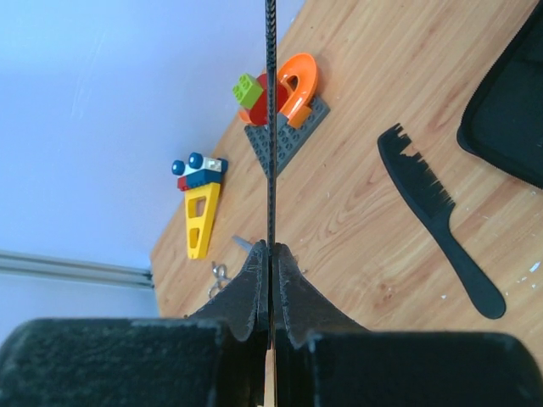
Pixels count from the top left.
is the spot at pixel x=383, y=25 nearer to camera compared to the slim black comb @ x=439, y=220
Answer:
No.
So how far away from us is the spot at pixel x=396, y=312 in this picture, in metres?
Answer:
0.327 m or so.
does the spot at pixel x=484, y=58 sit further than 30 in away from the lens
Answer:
No.
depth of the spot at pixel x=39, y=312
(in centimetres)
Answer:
64.6 cm.
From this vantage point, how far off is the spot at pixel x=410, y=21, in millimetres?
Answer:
Its depth is about 396 mm.
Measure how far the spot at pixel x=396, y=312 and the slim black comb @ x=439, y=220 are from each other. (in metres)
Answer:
0.091 m
